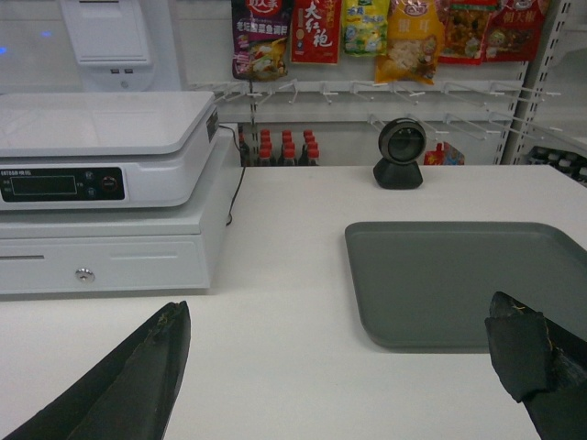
How far ahead of the fingertips, along the approach axis, is the tray at pixel column 426, row 277 (centimeters)? Answer in a sentence.
The gripper's remaining advance to be level with the tray at pixel column 426, row 277 is 31.5 cm.
How far left or right should I steer the arm to line up with the tray at pixel column 426, row 277 (centimeters)? Answer in a sentence.
Compared with the fingertips, the tray at pixel column 426, row 277 sits off to the side by 16.2 cm to the right.
